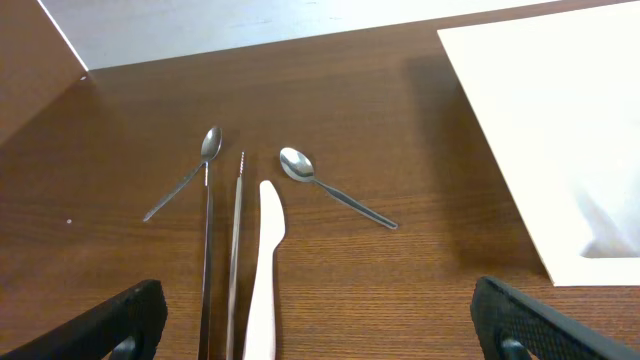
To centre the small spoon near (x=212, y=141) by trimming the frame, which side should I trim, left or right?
right

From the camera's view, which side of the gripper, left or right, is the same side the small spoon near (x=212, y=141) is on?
left

